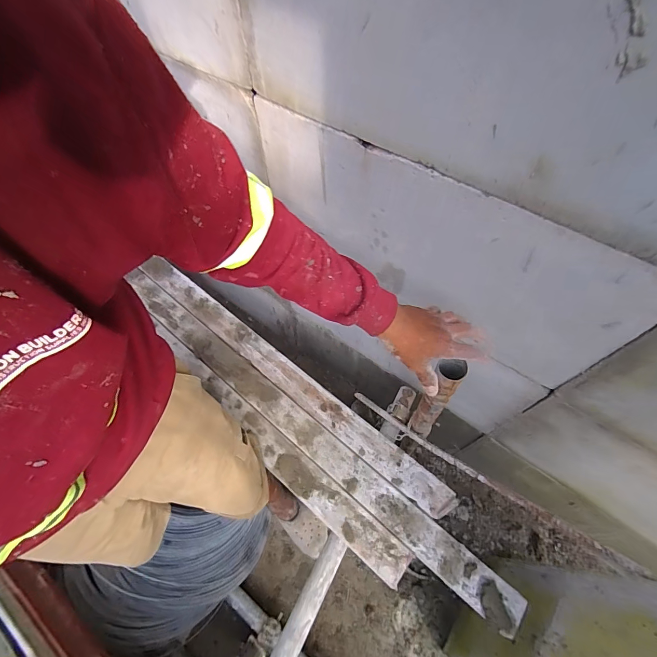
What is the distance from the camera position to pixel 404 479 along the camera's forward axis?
2.658ft

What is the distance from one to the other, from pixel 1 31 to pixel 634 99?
1.595 ft

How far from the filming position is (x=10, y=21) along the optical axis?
12.9cm

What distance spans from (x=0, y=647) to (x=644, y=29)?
1267 millimetres

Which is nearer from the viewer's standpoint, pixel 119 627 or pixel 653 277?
pixel 653 277

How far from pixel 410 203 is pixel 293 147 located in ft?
0.872

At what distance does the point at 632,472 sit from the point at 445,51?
2.815 feet

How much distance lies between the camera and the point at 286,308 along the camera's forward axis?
1273mm

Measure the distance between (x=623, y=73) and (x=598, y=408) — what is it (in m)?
0.559

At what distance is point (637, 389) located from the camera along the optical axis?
1.876 feet

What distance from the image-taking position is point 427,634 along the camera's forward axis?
104.9 centimetres

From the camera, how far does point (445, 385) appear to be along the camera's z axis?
0.568m

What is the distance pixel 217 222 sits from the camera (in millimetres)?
317

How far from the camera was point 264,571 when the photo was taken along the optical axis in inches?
44.51

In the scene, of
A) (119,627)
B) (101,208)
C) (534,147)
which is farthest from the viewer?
(119,627)

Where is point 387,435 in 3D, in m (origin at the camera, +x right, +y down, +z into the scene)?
(0.152, 0.275, 0.898)

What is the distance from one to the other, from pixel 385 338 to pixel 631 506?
2.653 ft

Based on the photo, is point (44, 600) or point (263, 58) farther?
point (44, 600)

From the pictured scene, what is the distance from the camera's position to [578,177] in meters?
0.417

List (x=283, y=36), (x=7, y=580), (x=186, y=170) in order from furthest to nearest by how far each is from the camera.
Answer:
(x=7, y=580)
(x=283, y=36)
(x=186, y=170)

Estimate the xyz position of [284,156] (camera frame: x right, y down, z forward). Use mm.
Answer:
(-92, -354, 719)

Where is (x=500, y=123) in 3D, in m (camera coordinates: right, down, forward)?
(0.212, -0.254, 0.431)

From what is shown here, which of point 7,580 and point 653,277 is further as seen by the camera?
point 7,580
